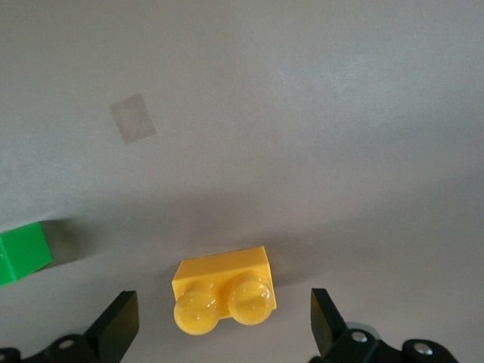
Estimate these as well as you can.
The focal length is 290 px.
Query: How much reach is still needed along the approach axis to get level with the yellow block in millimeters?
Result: ~18 millimetres.
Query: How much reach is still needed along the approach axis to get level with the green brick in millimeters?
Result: ~25 millimetres.
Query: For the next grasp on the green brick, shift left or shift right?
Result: Left.
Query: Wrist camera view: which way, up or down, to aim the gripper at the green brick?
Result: Up.
